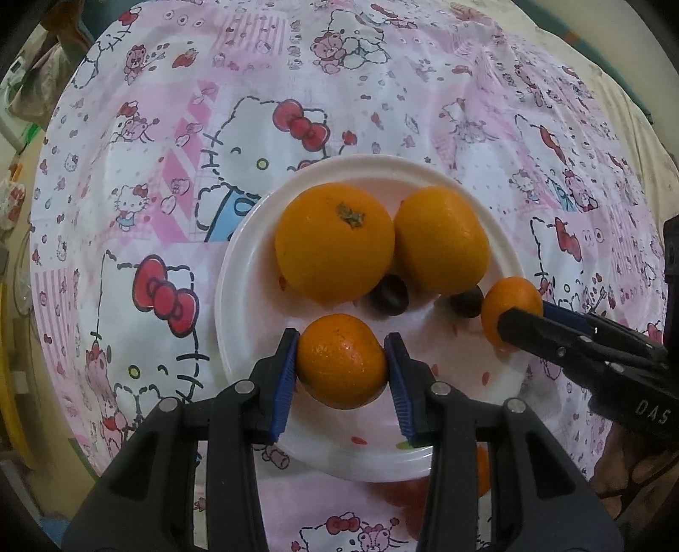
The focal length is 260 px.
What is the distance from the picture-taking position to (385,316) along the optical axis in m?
0.16

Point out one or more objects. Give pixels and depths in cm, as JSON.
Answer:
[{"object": "small orange", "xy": [342, 361], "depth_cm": 9.4}, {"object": "white plate", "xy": [246, 306], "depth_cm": 12.8}]

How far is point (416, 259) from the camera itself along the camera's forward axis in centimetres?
13.0

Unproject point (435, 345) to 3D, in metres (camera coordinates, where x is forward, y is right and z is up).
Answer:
(0.157, 0.061, -0.047)

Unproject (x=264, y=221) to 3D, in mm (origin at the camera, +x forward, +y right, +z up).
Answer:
(136, -42, 28)

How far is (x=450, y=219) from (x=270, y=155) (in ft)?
0.41

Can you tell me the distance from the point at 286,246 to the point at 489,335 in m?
0.12

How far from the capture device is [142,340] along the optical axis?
0.349ft

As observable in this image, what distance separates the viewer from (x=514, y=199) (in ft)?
0.63

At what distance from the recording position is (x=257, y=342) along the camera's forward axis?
0.13 m

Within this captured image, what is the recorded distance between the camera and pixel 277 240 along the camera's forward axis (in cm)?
12.7

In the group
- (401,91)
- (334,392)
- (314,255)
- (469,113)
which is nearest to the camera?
(334,392)

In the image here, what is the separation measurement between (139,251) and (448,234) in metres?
0.17

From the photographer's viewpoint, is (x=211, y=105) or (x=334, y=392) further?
(x=211, y=105)

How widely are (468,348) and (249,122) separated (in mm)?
230

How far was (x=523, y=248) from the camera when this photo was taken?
0.18 meters

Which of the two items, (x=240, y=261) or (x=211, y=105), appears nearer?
(x=240, y=261)

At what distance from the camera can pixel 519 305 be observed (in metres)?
0.12
